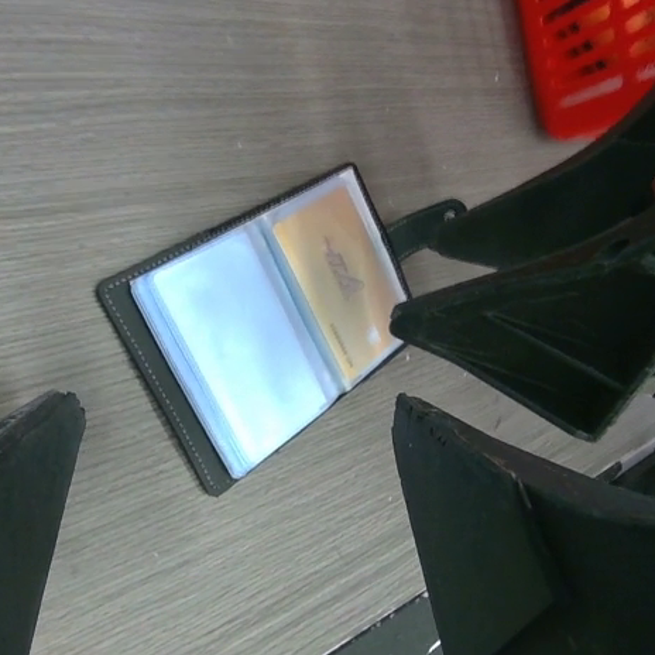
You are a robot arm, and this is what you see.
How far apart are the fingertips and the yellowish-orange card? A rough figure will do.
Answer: 15 cm
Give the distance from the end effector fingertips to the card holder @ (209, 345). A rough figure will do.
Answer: 9 cm
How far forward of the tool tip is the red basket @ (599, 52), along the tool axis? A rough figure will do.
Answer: 27 cm
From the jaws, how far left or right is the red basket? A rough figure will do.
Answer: Right: 23 cm
